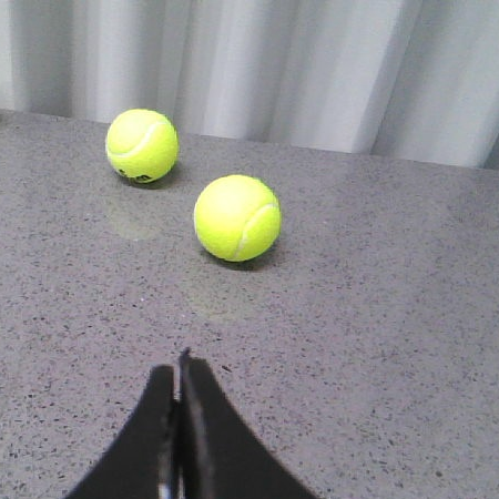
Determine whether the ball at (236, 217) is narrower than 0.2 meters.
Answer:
Yes.
